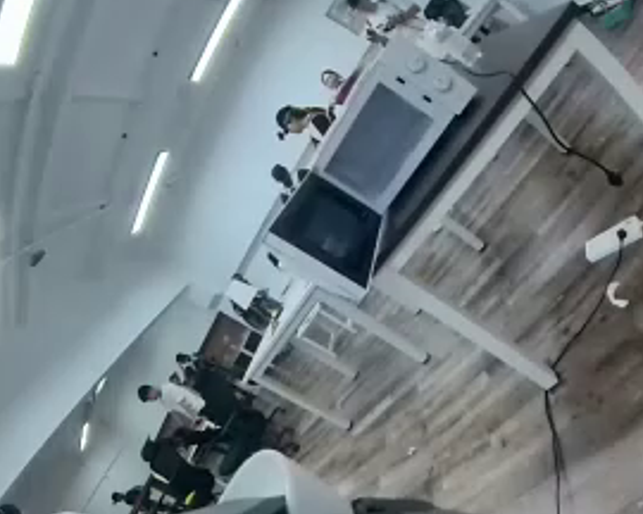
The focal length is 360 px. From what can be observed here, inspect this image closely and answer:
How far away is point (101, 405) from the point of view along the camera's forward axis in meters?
3.961

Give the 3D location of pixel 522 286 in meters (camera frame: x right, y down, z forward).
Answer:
(0.883, 0.110, 1.459)

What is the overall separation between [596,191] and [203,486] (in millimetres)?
3910

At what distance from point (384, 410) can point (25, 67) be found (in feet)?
12.445

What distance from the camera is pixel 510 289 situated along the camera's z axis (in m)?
1.523

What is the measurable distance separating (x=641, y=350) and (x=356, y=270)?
842mm

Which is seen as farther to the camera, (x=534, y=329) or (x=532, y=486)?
(x=534, y=329)

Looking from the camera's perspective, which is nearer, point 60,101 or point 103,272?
point 60,101

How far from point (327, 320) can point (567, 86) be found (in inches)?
103.00

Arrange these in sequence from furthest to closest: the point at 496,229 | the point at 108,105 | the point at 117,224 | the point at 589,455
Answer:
the point at 117,224, the point at 108,105, the point at 496,229, the point at 589,455

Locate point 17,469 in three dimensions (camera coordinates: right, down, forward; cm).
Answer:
(-330.1, 214.4, 272.5)

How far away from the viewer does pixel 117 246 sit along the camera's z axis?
4.909 meters

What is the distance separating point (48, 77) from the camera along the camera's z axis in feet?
8.453

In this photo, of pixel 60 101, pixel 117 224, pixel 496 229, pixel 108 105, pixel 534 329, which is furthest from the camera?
pixel 117 224

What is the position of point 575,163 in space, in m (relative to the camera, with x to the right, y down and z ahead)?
(1.230, -0.498, 1.564)

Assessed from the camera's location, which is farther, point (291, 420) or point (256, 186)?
point (256, 186)

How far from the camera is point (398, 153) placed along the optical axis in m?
0.965

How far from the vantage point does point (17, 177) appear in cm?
280.1

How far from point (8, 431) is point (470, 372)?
4649mm

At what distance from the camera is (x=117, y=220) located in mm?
4857

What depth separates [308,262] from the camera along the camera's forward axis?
0.725 m

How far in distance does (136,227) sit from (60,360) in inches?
83.48

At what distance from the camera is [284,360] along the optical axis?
11.012 feet
